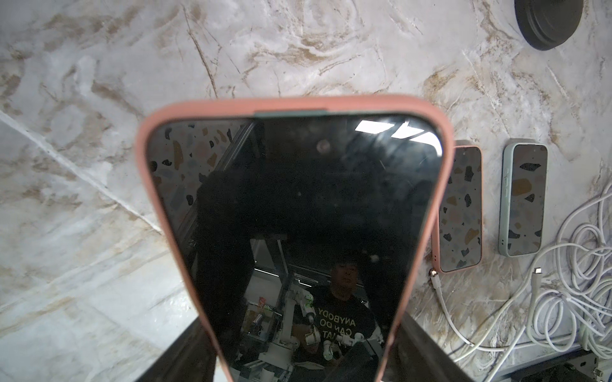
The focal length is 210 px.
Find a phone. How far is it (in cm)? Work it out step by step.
Position in the image: (526, 155)
Edge pixels: (520, 255), (526, 142)
Size in the image = √((526 − 520)² + (255 − 142)²) = 113 px
Actual size ≈ 14.9 cm
Distance = focal length × actual size ÷ size in the image = 210 × 14.9 ÷ 113 = 27.7 cm
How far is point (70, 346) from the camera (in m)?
0.181
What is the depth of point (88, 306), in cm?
18.2
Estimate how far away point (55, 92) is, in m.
0.167
